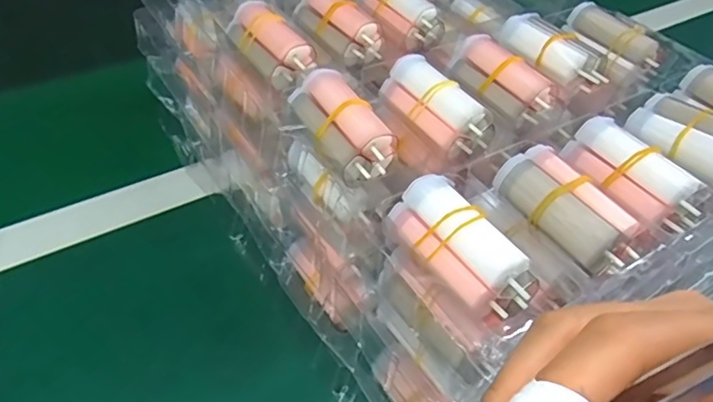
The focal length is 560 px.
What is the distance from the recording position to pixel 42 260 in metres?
0.375

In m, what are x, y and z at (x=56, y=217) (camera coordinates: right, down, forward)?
(-0.214, 0.012, 0.397)

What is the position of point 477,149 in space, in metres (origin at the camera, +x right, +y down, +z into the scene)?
(0.067, -0.029, 0.307)

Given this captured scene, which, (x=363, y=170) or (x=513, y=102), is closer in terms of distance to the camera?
(x=363, y=170)

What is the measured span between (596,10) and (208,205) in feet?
1.004

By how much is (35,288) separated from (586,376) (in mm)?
345

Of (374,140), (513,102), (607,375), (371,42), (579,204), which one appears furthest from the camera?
(371,42)

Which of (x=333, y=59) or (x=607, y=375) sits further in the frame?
(x=333, y=59)

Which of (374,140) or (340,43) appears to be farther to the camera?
(340,43)

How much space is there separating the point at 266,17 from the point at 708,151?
258mm

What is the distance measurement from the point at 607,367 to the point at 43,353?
31.6 cm

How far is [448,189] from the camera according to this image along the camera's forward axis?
24.9cm

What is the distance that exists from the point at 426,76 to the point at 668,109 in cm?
13.3

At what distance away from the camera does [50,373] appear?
12.57 inches

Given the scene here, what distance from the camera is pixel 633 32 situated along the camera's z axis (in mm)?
361

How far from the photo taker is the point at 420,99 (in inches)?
12.18

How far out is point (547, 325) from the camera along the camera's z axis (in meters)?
0.161

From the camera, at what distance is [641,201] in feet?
0.866

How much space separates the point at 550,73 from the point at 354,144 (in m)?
0.151

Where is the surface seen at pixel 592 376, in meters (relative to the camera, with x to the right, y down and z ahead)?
(0.057, 0.043, 0.135)

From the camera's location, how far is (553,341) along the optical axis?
156mm

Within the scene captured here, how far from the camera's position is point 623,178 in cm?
27.1

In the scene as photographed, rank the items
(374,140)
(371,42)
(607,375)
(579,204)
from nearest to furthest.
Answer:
(607,375), (579,204), (374,140), (371,42)
